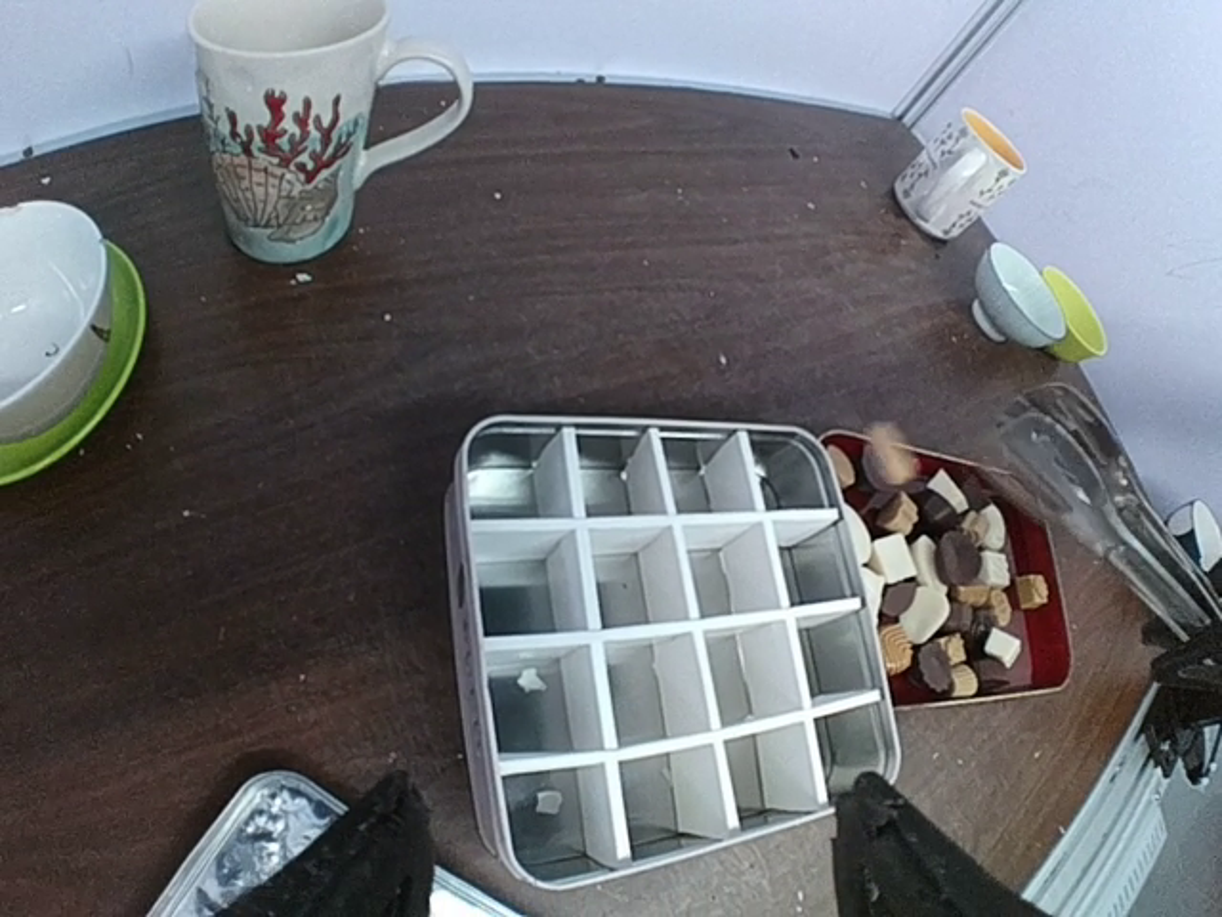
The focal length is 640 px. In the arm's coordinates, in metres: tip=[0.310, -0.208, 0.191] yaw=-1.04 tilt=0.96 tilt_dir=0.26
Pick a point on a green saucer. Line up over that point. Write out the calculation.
Green saucer: at (107, 390)
Spot straight below the gripper: (501, 795)
Error right in the picture ≈ -0.199 m
Error up in the picture ≈ 0.142 m
Picture right, in the arm's axes = (cos(yaw), sin(yaw)) = (cos(-1.04), sin(-1.04)) = (0.506, -0.862)
Picture up, in the arm's axes = (-sin(yaw), cos(yaw)) = (0.862, 0.506)
Move = error right × picture right + error up × picture up = -0.199 × (0.506, -0.862) + 0.142 × (0.862, 0.506) = (0.022, 0.243) m
New position = tip + move = (0.310, -0.208) + (0.022, 0.243) = (0.332, 0.035) m
Distance to move = √(0.022² + 0.243²) = 0.244 m
Already lined up (within 0.02 m)? 0.244 ≥ 0.02, so no
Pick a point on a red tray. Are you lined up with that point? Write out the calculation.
Red tray: at (1041, 669)
Spot straight below the gripper: (501, 795)
Error right in the picture ≈ 0.391 m
Error up in the picture ≈ 0.064 m
Picture right, in the arm's axes = (cos(yaw), sin(yaw)) = (cos(-1.04), sin(-1.04)) = (0.506, -0.862)
Picture up, in the arm's axes = (-sin(yaw), cos(yaw)) = (0.862, 0.506)
Move = error right × picture right + error up × picture up = 0.391 × (0.506, -0.862) + 0.064 × (0.862, 0.506) = (0.253, -0.305) m
New position = tip + move = (0.310, -0.208) + (0.253, -0.305) = (0.563, -0.513) m
Distance to move = √(0.253² + (-0.305)²) = 0.396 m
Lined up (within 0.02 m)? 0.396 ≥ 0.02, so no
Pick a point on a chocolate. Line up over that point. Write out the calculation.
Chocolate: at (957, 553)
Spot straight below the gripper: (501, 795)
Error right in the picture ≈ 0.271 m
Error up in the picture ≈ 0.132 m
Picture right, in the arm's axes = (cos(yaw), sin(yaw)) = (cos(-1.04), sin(-1.04)) = (0.506, -0.862)
Picture up, in the arm's axes = (-sin(yaw), cos(yaw)) = (0.862, 0.506)
Move = error right × picture right + error up × picture up = 0.271 × (0.506, -0.862) + 0.132 × (0.862, 0.506) = (0.251, -0.167) m
New position = tip + move = (0.310, -0.208) + (0.251, -0.167) = (0.561, -0.375) m
Distance to move = √(0.251² + (-0.167)²) = 0.301 m
Already lined up (within 0.02 m)? 0.301 ≥ 0.02, so no
